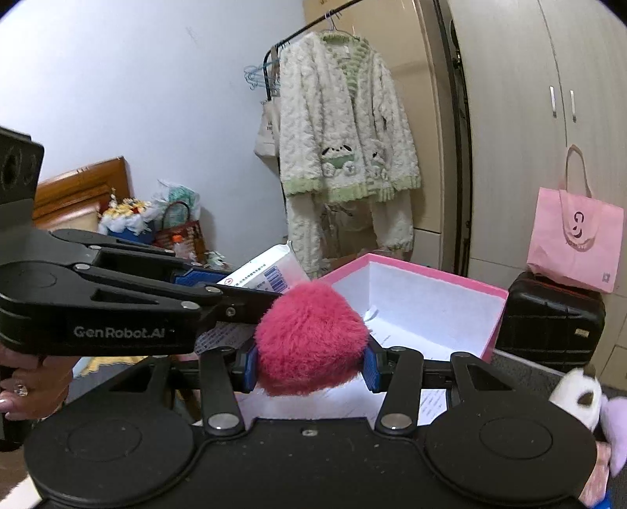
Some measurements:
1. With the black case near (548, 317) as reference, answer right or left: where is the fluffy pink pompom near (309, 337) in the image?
left
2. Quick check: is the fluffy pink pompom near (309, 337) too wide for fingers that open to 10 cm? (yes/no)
no
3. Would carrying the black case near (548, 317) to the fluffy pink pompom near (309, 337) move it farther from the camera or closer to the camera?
closer
